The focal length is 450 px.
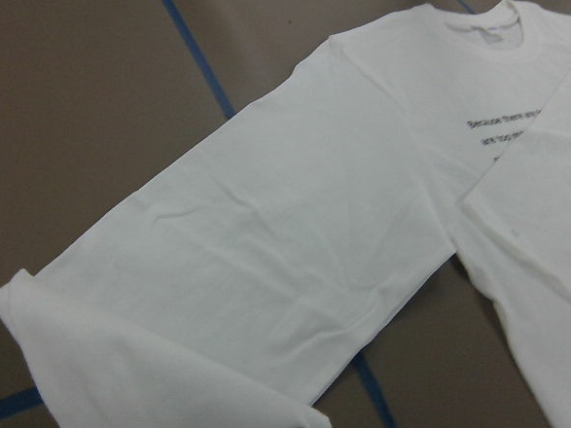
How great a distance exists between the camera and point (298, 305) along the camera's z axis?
300 millimetres

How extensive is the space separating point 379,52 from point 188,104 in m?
0.235

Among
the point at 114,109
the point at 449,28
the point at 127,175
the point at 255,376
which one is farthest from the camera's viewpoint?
the point at 449,28

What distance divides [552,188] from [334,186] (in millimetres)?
219

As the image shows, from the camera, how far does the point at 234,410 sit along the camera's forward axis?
0.675 feet

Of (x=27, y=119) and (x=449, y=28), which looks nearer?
(x=27, y=119)

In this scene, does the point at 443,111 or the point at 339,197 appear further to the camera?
the point at 443,111

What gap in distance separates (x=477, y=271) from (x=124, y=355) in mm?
263

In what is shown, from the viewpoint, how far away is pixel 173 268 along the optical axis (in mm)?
294

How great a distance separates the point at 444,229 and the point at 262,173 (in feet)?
0.503

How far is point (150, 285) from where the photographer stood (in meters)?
0.284

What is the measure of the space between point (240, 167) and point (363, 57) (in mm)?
218

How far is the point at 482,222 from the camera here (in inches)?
14.92

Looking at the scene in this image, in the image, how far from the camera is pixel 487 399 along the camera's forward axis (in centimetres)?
29.7

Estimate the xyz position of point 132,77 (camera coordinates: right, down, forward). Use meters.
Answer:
(-0.131, -0.118, 0.387)

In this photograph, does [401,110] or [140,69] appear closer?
[140,69]

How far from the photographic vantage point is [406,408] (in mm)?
280

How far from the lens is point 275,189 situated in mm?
353

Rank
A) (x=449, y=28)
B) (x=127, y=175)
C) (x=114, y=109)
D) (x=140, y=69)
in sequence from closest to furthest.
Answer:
(x=127, y=175) → (x=114, y=109) → (x=140, y=69) → (x=449, y=28)

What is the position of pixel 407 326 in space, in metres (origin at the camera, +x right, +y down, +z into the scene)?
(0.084, 0.077, 0.312)

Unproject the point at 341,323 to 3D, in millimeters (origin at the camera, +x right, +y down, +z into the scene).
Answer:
(37, 73, 300)

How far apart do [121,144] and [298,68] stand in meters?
0.196

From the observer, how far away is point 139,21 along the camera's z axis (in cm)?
43.2
